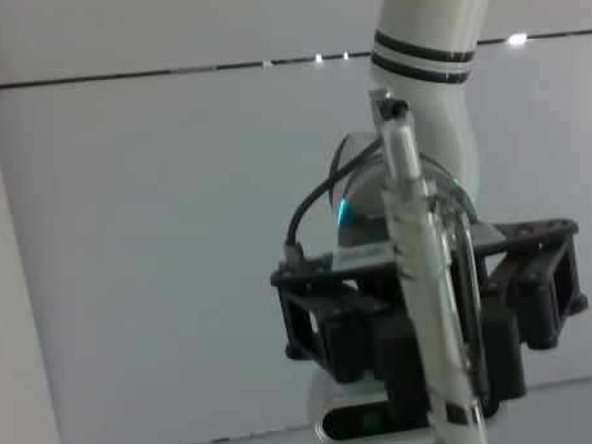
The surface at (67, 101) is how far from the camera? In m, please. 0.790 meters
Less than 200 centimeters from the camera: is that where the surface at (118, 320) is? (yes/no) Yes
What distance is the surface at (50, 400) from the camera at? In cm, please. 83.6 centimeters
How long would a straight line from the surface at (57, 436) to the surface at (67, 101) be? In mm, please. 356 millimeters
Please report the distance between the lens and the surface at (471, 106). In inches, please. 33.2 inches
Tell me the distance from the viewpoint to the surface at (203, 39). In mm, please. 791 millimeters
